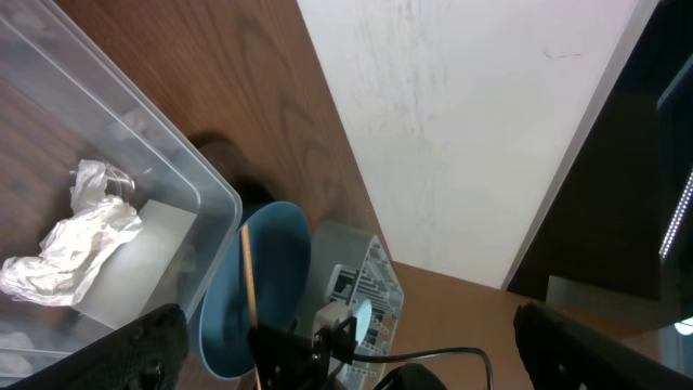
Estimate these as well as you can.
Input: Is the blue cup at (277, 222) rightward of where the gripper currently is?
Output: no
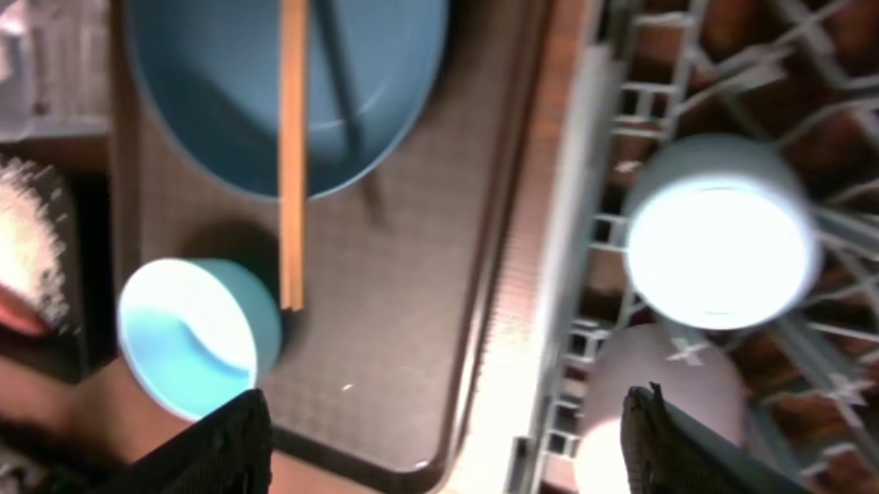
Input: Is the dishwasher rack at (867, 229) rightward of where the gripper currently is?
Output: yes
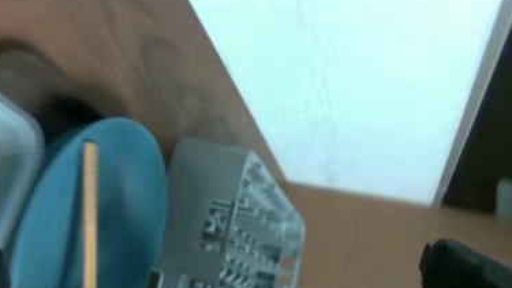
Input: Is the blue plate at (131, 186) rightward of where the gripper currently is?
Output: no
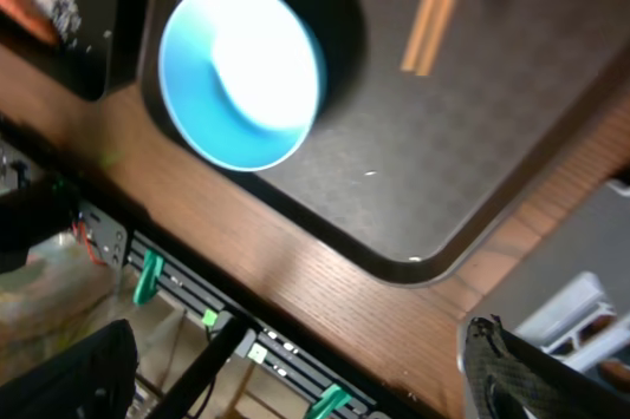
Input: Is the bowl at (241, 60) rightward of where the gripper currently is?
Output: no
